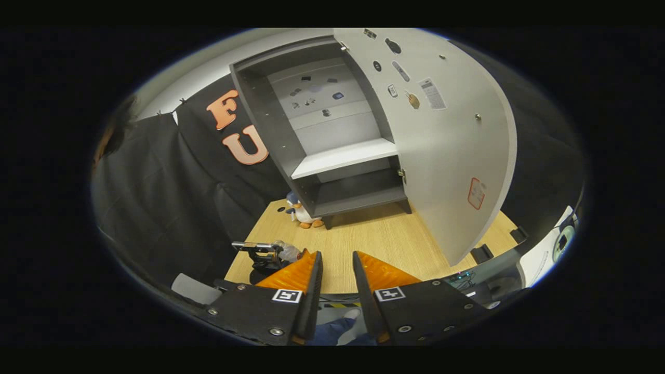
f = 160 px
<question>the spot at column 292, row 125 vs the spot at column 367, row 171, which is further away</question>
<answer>The spot at column 367, row 171, I'd say.</answer>
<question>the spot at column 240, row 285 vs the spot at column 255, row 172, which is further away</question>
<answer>The spot at column 255, row 172, I'd say.</answer>
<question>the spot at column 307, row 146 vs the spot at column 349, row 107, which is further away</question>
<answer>The spot at column 307, row 146, I'd say.</answer>
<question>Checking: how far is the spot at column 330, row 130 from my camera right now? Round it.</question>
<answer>73 centimeters from the camera.</answer>
